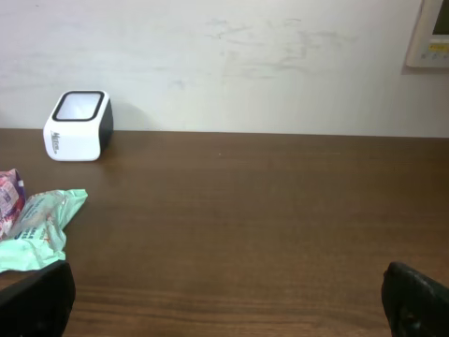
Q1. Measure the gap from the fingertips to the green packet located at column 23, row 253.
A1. 11.2 in

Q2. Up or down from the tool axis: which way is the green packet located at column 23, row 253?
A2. down

